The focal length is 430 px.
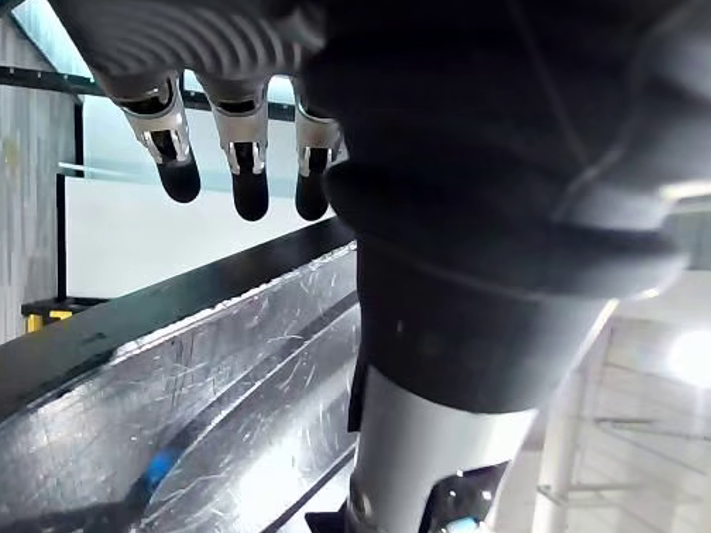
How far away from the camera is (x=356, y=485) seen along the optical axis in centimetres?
10.8

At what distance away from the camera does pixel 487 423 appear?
8.4 centimetres

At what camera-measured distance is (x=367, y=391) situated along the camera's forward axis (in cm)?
9.5

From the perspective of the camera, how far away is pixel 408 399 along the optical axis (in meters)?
0.09

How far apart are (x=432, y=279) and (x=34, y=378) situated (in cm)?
9.6

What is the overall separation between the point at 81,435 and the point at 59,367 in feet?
0.06

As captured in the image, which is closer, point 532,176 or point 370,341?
point 532,176

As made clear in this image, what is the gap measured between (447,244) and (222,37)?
0.04 metres

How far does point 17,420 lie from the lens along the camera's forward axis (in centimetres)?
8.9

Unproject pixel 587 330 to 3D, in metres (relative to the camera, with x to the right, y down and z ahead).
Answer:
(0.040, 0.011, 0.076)

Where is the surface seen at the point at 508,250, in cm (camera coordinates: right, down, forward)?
(1.7, -0.2, 5.0)

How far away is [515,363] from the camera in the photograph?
0.07 meters

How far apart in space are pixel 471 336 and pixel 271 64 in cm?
5.1

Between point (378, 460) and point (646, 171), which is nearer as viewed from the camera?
point (646, 171)

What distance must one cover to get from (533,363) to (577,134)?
4.2 cm

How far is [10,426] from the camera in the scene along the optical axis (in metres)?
0.09

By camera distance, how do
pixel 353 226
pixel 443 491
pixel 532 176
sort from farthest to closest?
1. pixel 443 491
2. pixel 353 226
3. pixel 532 176

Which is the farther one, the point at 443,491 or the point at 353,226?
the point at 443,491

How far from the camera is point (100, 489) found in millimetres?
115

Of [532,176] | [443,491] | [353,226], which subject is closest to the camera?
[532,176]

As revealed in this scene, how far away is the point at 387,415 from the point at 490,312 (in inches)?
1.69

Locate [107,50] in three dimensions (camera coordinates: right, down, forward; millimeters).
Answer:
(-40, -35, 68)

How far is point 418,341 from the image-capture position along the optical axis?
0.08 metres
